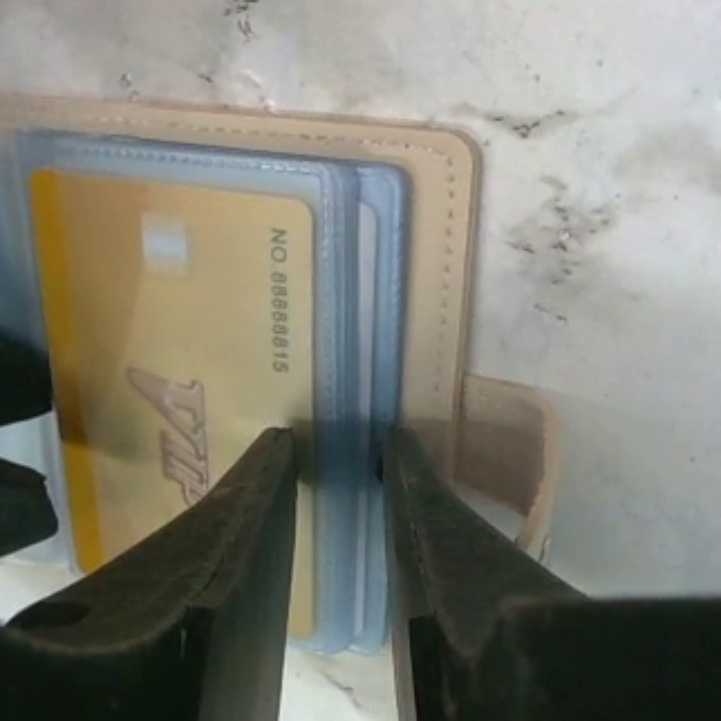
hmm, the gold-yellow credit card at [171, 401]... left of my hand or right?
I'd say left.
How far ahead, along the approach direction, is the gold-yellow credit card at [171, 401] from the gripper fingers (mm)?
About 13 millimeters.
